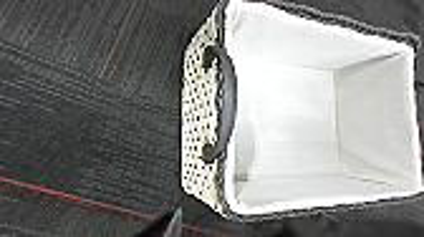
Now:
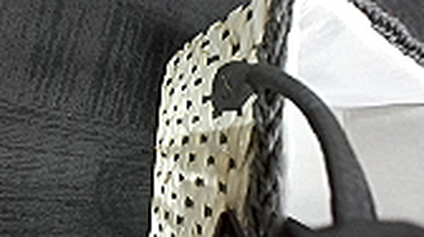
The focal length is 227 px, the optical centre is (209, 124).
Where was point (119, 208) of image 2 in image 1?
hidden
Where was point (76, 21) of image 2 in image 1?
hidden
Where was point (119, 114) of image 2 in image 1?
hidden
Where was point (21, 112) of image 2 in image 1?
[158, 108]
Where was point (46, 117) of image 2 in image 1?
[170, 113]
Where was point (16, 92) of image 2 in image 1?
[157, 96]
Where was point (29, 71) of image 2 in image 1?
[165, 85]
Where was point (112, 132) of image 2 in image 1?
hidden
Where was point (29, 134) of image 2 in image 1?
[159, 123]
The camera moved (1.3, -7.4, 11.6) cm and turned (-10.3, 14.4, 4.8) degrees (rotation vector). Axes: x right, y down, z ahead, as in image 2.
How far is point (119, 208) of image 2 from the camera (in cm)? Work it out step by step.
Match in image 1: hidden, so can't triangulate
Estimated depth ≈ 31.9 cm
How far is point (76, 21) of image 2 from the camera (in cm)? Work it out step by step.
Match in image 1: hidden, so can't triangulate
Estimated depth ≈ 28.2 cm
